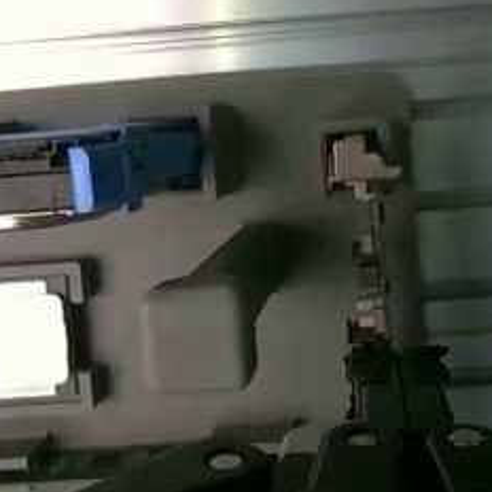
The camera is 363 mm above the table.
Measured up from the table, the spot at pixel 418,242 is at 0 mm.
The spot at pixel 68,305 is 16 mm above the table.
